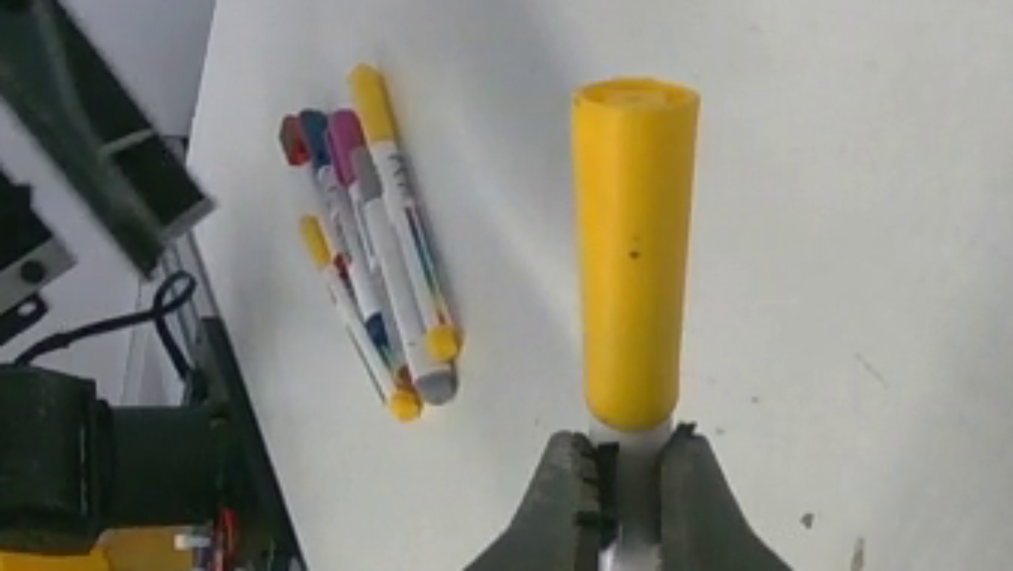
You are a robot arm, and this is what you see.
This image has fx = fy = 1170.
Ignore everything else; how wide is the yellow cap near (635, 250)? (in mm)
About 11 mm
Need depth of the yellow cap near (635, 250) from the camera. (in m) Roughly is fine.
About 0.12 m
